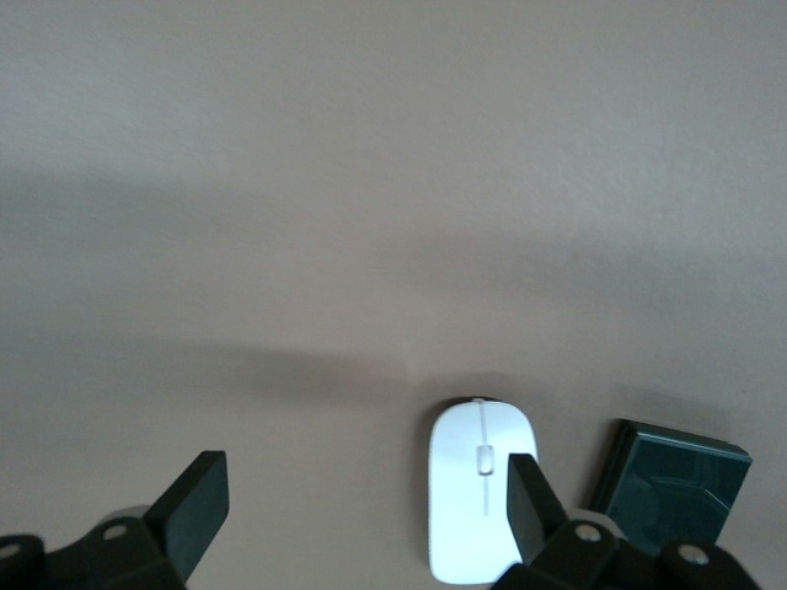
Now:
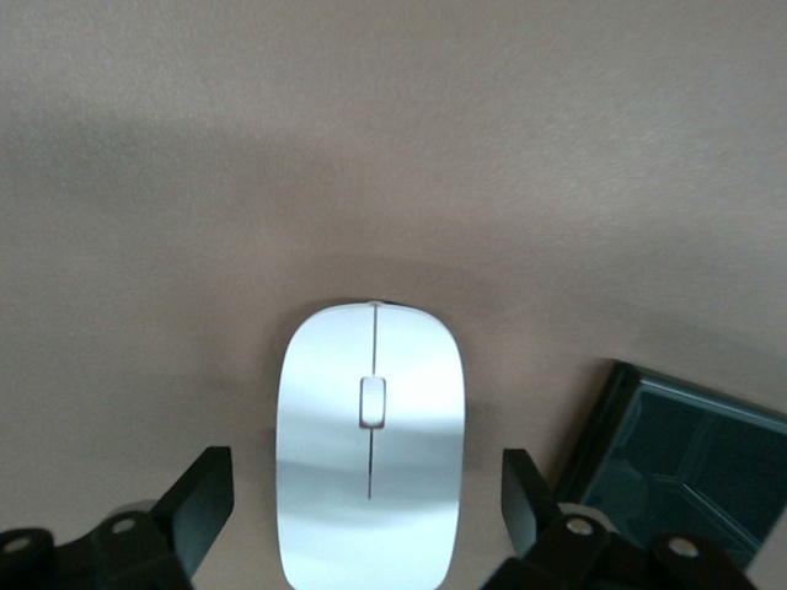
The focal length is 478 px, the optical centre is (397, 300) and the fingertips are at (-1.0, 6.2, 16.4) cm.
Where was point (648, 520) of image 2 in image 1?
[663, 529]
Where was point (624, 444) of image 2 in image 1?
[634, 474]
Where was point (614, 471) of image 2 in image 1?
[627, 491]
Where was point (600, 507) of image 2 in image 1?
[615, 517]
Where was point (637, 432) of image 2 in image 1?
[639, 464]
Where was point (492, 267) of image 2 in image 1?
[543, 372]
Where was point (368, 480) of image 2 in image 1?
[485, 507]
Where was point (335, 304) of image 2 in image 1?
[456, 402]
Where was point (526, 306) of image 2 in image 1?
[565, 392]
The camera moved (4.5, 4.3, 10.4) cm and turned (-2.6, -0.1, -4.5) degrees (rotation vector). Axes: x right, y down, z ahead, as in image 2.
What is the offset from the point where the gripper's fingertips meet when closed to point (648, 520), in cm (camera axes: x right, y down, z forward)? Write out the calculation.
Match in image 1: (663, 529)
Lens distortion: small
Corrected for the turn = (663, 529) rotated by (2.6, 0.1, 4.5) degrees = (641, 523)
Shift in x = 641 - 648 = -7 px, too small to triangulate
Estimated depth ≈ 16.1 cm
Right of the camera ≈ 8.6 cm
Down from the camera ≈ 7.5 cm
From the fingertips = (right, down, depth) - fingertips = (8.6, 7.5, 16.1) - (-1.0, 6.2, 16.4) = (9.6, 1.3, -0.3) cm
Between the fingers? no
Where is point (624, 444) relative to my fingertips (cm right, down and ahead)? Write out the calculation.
Match in image 1: (634, 474)
Lens distortion: small, but the shift is too small to rely on once the turn is undone
Estimated depth ≈ 15.3 cm
Right of the camera = (x - centre x) · depth / focal length = (624 - 397) · 15.3 / 478 = 7.3 cm
Down from the camera = (y - centre y) · depth / focal length = (444 - 300) · 15.3 / 478 = 4.6 cm
From the fingertips = (right, down, depth) - fingertips = (7.3, 4.6, 15.3) - (-1.0, 6.2, 16.4) = (8.3, -1.6, -1.1) cm
Between the fingers? no
